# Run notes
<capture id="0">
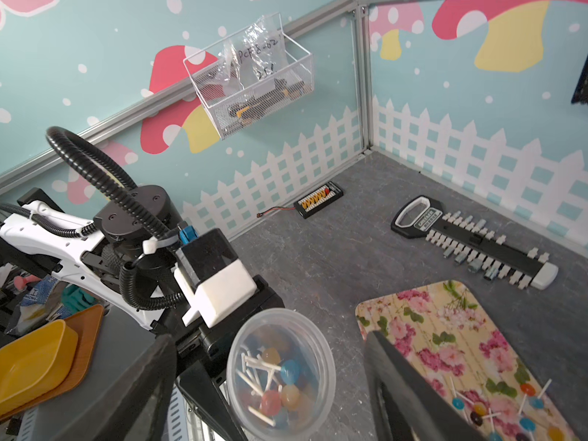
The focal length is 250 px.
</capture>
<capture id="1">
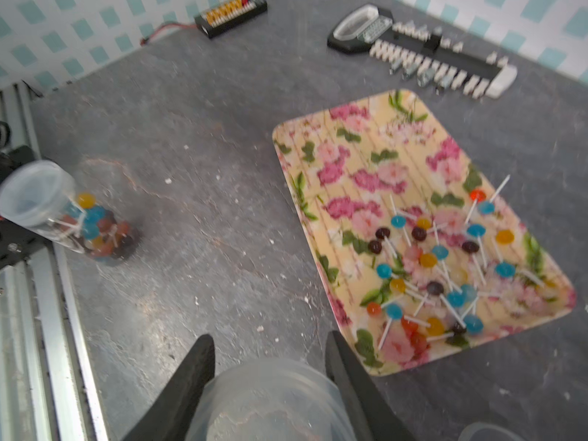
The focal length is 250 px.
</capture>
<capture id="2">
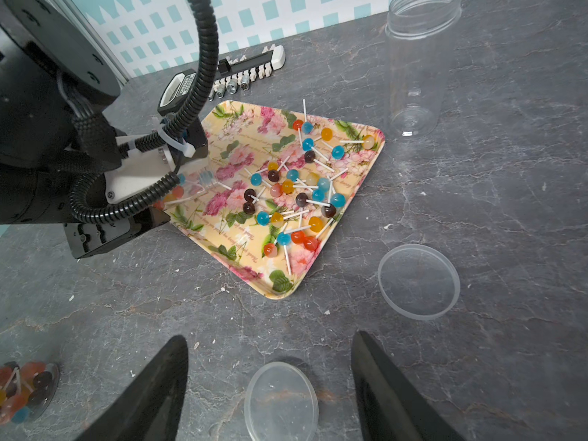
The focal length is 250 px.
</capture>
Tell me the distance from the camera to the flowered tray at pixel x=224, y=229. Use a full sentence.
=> Seen from the camera, the flowered tray at pixel x=224, y=229 lies at a depth of 29.3 cm.
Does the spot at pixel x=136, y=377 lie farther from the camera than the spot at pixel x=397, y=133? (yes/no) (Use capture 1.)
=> No
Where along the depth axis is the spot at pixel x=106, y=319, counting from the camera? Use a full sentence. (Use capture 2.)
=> The camera is separated from the spot at pixel x=106, y=319 by 28.0 cm.
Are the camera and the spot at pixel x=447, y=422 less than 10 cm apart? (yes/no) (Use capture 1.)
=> No
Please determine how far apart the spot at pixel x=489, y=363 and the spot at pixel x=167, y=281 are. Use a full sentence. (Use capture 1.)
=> The spot at pixel x=167, y=281 lies at a distance from the spot at pixel x=489, y=363 of about 32.3 cm.
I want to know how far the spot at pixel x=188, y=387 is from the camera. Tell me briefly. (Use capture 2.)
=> The depth of the spot at pixel x=188, y=387 is 22.0 cm.
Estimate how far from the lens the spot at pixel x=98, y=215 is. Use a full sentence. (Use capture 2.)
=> Along the camera's viewing axis, the spot at pixel x=98, y=215 is 14.7 cm out.
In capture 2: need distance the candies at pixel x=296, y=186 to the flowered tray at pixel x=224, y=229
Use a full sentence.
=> The segment joining the candies at pixel x=296, y=186 and the flowered tray at pixel x=224, y=229 has a length of 9.9 cm.
